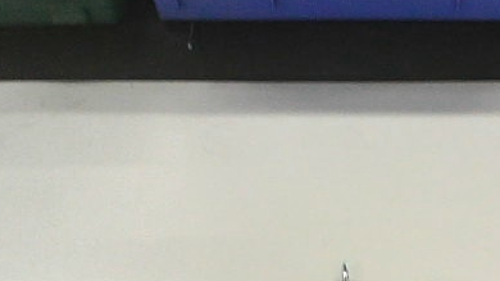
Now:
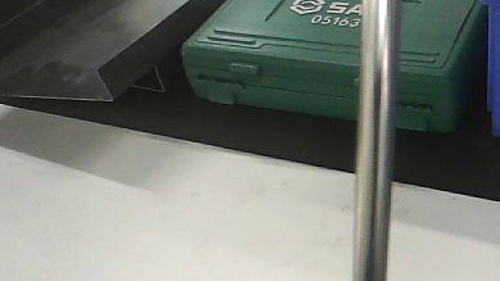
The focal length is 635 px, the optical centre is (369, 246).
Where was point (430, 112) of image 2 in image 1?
out of view
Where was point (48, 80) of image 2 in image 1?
out of view
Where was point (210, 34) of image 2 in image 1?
out of view
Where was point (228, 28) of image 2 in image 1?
out of view
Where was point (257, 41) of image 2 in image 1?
out of view
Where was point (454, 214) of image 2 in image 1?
[133, 98]
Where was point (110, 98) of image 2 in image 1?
out of view
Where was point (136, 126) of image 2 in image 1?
out of view
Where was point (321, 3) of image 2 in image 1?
out of view
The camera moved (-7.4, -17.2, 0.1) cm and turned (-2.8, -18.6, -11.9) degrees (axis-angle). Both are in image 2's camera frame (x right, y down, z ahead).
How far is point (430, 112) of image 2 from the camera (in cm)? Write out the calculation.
In image 1: out of view, so can't triangulate
Depth ~ 69.6 cm
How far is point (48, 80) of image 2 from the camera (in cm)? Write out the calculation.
In image 1: out of view, so can't triangulate
Depth ~ 80.7 cm
